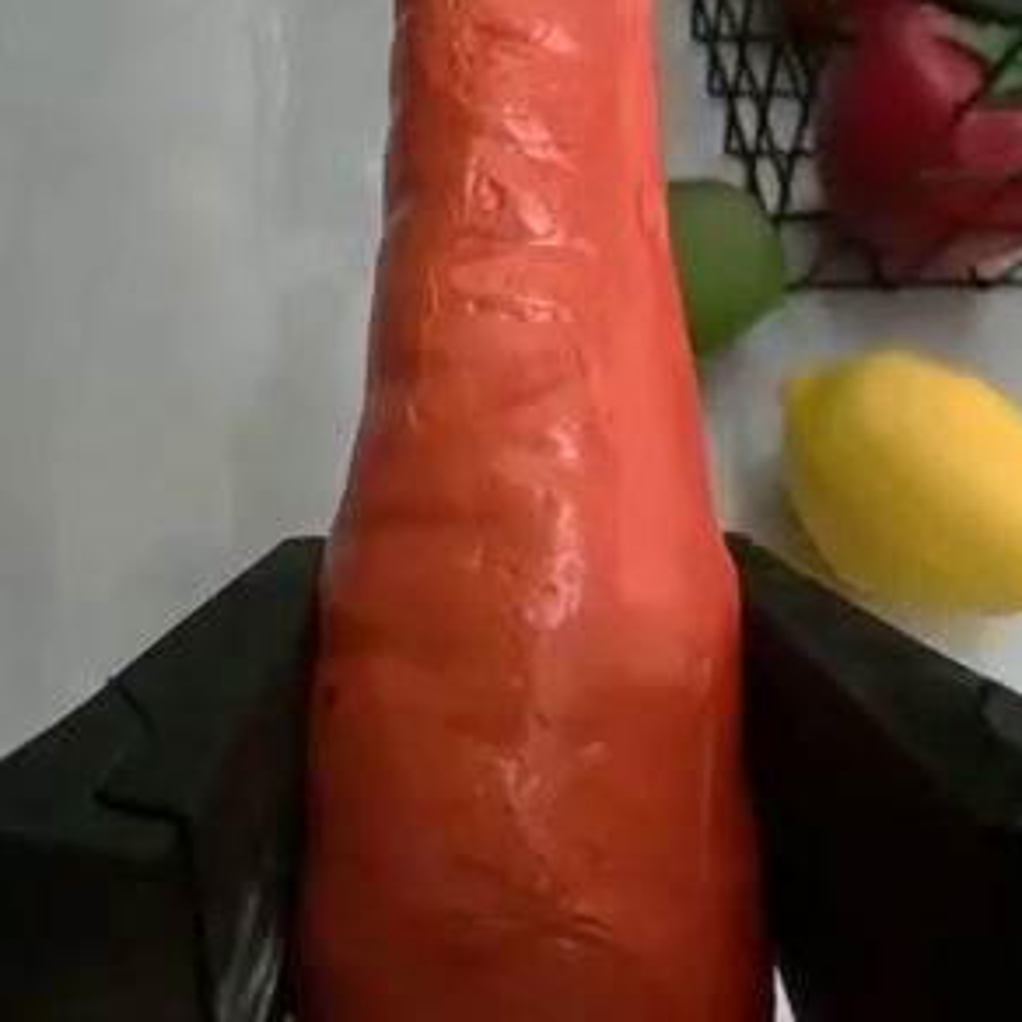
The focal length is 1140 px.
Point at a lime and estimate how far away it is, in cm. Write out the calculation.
Position in the image: (729, 260)
Edges: (717, 178), (744, 330)
Size in the image = sqrt((744 - 717)**2 + (330 - 178)**2) = 154 px
Real size ~ 3.9 cm
Distance from the camera = focal length * real size / size in the image = 1140 * 3.9 / 154 = 28.9 cm
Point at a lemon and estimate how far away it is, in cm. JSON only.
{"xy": [932, 477], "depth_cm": 24.4}
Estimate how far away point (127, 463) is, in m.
0.28
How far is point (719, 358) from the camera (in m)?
0.31
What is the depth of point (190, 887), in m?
0.06
